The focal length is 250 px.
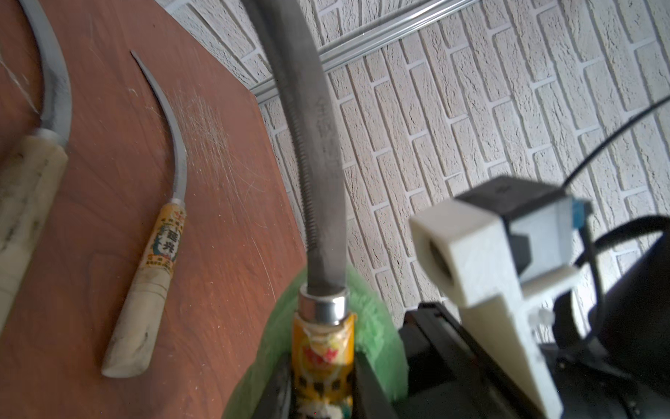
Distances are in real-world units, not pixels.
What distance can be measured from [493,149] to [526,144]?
6.7cm

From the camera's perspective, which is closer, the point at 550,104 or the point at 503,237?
the point at 503,237

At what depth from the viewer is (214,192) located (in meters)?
0.31

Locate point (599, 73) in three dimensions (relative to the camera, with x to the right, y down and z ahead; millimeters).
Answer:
(561, -270, 568)

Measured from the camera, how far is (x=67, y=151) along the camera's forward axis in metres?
0.16

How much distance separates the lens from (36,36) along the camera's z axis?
162mm

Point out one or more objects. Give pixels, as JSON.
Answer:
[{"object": "plain-handled sickle", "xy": [16, 205]}]

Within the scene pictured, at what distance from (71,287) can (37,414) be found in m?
0.06

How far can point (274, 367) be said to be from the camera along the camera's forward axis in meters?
0.09

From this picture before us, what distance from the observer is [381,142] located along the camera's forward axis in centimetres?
62.6

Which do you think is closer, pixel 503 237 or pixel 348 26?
pixel 503 237

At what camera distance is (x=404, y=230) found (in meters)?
0.62

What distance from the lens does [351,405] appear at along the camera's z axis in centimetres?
7.6

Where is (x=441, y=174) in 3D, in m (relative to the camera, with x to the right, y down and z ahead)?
(0.252, -0.076, 0.611)

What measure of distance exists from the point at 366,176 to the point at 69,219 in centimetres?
54.8

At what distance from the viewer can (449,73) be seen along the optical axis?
604mm

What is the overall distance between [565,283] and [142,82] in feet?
1.16
